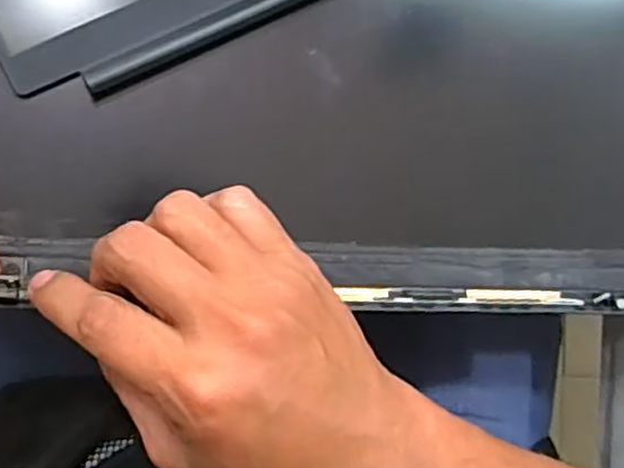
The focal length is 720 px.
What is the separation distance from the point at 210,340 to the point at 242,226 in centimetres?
5.0

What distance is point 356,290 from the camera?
0.33 meters

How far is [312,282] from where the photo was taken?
0.27 meters

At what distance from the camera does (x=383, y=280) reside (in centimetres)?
32.5

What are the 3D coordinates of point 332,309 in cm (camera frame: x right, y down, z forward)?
(0.7, 2.8, 27.0)

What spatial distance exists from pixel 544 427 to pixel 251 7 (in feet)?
1.18

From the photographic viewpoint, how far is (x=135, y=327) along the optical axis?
24.1 centimetres

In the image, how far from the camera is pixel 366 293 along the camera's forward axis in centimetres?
32.7

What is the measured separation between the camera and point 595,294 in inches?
13.81

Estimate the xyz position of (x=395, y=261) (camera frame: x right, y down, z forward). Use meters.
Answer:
(0.035, 0.012, 0.323)

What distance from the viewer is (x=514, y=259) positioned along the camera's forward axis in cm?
33.9

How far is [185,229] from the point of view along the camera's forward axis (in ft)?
0.83

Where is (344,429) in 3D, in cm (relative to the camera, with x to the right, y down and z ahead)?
(1.0, 6.8, 25.9)

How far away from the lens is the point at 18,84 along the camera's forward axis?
28.0cm

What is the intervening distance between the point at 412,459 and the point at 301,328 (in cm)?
6.7
